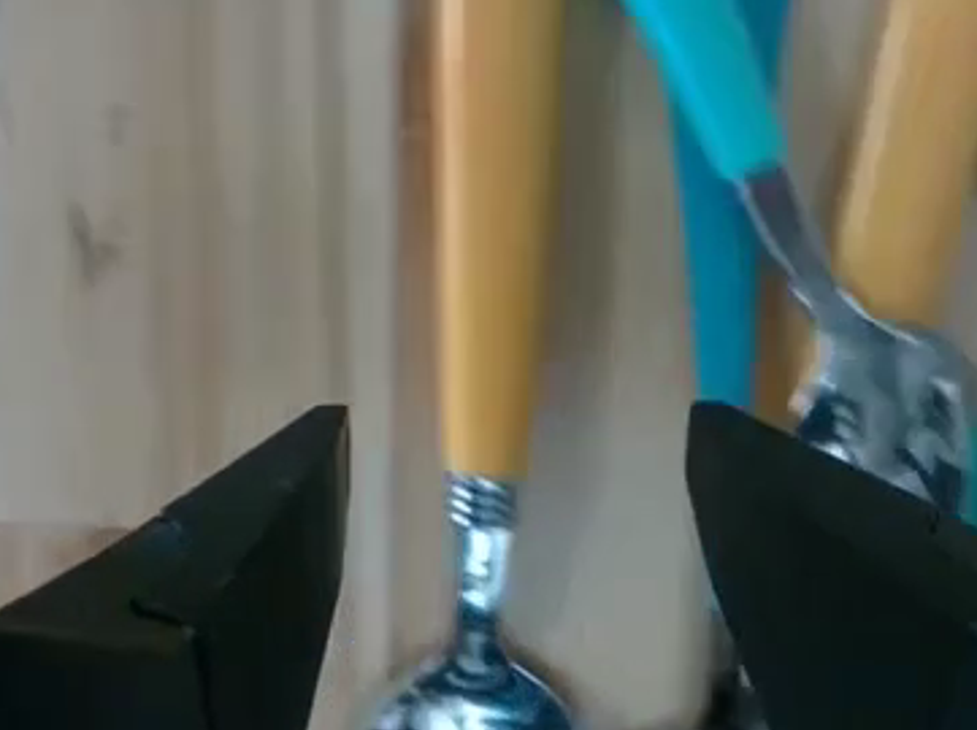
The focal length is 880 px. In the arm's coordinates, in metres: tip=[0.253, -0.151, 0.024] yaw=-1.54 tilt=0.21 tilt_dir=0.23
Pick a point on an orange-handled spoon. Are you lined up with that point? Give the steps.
Orange-handled spoon: pixel (493, 260)
Spot straight below the gripper: (518, 377)
Offset right in the image ≈ -0.004 m
Offset up in the image ≈ 0.020 m
Image right, in the arm's axes = (cos(yaw), sin(yaw)) = (cos(-1.54), sin(-1.54)) = (0.031, -1.000)
Image up, in the arm's axes = (-sin(yaw), cos(yaw)) = (1.000, 0.031)
Move = offset right × image right + offset up × image up = -0.004 × (0.031, -1.000) + 0.020 × (1.000, 0.031) = (0.020, 0.005) m
Target = tip + move = (0.253, -0.151) + (0.020, 0.005) = (0.273, -0.146) m
Distance to move = √(0.020² + 0.005²) = 0.021 m
Lined up (within 0.02 m)? 0.021 ≥ 0.02, so no
